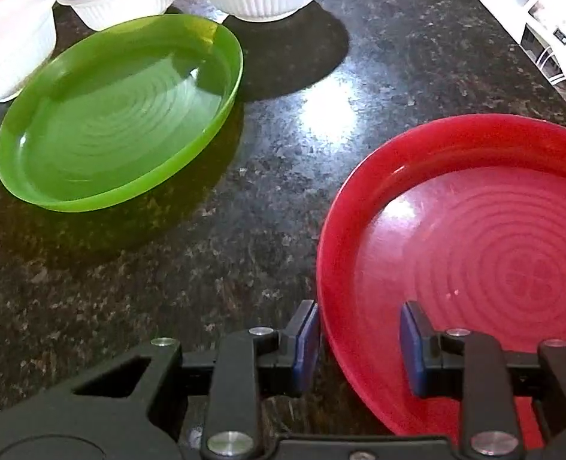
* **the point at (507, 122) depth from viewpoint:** 205 millimetres.
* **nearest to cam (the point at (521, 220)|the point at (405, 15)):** The point at (521, 220).
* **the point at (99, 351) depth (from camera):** 204 millimetres.
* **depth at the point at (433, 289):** 184 millimetres.
